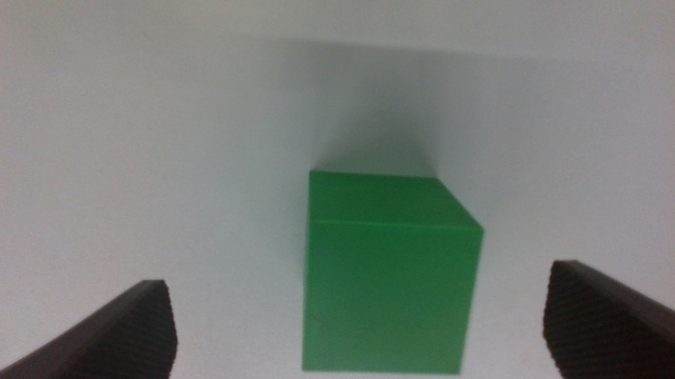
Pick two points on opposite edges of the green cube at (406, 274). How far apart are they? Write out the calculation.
Physical span ~ 5.3 cm
Opposite edges: (306, 270), (475, 278)
Span in the image = sqrt((475 - 306)**2 + (278 - 270)**2) = 169 px
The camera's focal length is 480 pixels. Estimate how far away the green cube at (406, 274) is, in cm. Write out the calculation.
Distance from the camera = focal length * physical span / span in the image = 480 * 5.3 / 169 = 15.1 cm
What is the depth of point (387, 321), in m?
0.144
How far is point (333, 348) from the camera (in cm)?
14.5
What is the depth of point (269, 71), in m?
0.163
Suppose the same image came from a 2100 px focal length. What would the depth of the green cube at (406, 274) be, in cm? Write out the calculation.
Distance from the camera = focal length * physical span / span in the image = 2100 * 5.3 / 169 = 65.9 cm
